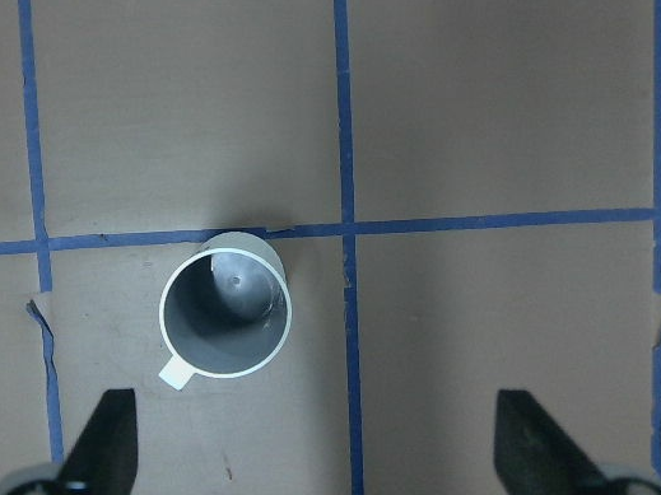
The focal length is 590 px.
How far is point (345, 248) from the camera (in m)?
0.459
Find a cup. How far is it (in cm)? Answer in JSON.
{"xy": [224, 316], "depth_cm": 46.3}
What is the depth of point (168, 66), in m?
0.450
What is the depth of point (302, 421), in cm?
47.0
